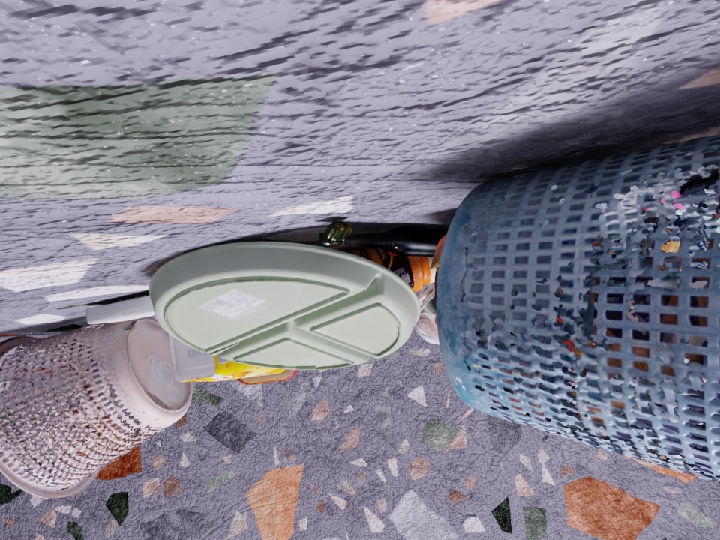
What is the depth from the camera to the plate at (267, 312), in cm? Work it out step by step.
Edge pixels: (153, 305), (419, 305)
Actual span across the line of sight ≈ 22.7 cm
Span in the image = 419 - 153 = 266 px
Focal length ≈ 690 px
Depth = focal length × actual span / span in the image = 690 × 22.7 / 266 = 58.9 cm
